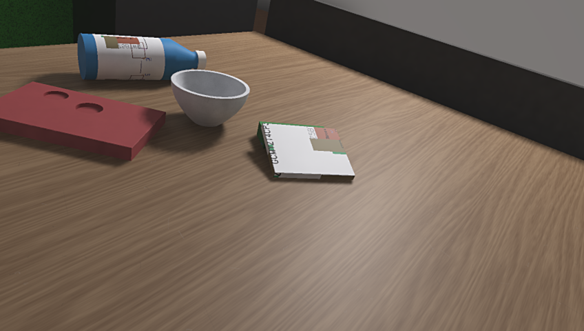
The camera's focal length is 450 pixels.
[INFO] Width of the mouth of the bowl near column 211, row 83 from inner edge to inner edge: 91 mm
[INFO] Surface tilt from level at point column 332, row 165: 16 deg
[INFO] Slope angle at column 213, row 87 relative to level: 65 deg
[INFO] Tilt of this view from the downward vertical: 62 deg
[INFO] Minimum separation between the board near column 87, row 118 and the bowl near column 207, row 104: 19 mm
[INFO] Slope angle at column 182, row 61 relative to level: 77 deg
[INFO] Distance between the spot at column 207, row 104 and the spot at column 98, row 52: 191 mm
